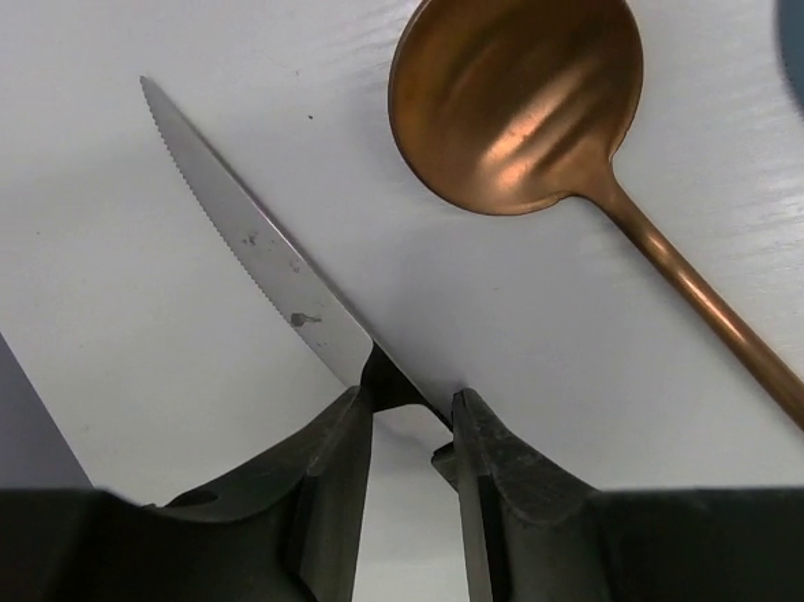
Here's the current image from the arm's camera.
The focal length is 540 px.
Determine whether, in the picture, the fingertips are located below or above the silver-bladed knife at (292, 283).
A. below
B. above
A. below
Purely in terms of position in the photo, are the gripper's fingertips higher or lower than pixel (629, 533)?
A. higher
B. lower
A. higher
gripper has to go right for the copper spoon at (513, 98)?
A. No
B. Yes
B. Yes
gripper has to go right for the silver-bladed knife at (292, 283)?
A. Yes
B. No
B. No
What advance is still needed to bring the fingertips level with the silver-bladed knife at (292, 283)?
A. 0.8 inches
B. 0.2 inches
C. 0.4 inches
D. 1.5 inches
A. 0.8 inches
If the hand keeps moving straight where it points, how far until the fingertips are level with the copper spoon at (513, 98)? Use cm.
1.3 centimetres.
